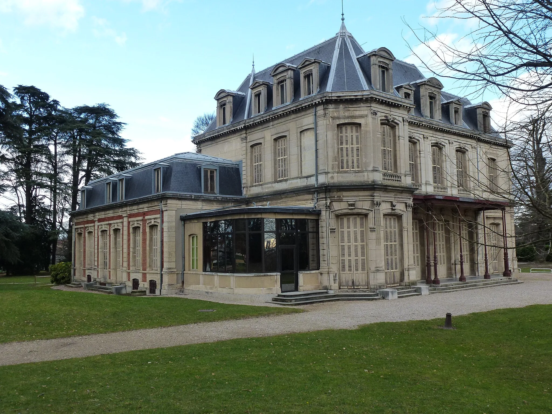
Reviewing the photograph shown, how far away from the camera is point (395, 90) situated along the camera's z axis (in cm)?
2459

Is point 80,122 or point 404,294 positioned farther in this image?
point 80,122

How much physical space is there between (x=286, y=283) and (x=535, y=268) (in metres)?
28.7

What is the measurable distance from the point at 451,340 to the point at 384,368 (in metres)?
3.43

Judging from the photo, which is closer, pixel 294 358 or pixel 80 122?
pixel 294 358

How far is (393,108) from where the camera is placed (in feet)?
74.0

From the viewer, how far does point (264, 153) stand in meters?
25.0

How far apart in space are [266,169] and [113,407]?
18881 millimetres

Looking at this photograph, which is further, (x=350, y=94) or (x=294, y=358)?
(x=350, y=94)

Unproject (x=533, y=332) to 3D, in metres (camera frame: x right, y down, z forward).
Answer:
(6.71, 3.28, 12.22)

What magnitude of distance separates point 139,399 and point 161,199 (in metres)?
17.7

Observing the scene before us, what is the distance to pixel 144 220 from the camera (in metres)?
25.5

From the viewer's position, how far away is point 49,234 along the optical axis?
4422cm

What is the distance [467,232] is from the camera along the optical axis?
2755 cm

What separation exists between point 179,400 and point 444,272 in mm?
22939

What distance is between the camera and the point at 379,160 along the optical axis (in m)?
21.7

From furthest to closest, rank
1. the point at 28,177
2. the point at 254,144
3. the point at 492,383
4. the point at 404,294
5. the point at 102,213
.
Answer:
the point at 28,177 → the point at 102,213 → the point at 254,144 → the point at 404,294 → the point at 492,383

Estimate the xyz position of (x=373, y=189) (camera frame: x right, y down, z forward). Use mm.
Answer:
(4430, -774, 21188)

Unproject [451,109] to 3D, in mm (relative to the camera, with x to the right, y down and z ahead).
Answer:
(10907, -6043, 29062)

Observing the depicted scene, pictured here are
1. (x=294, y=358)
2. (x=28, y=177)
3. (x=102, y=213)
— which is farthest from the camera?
(x=28, y=177)

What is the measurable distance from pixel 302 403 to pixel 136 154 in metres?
41.5

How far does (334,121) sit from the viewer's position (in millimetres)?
21828

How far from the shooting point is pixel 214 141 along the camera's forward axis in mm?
28625
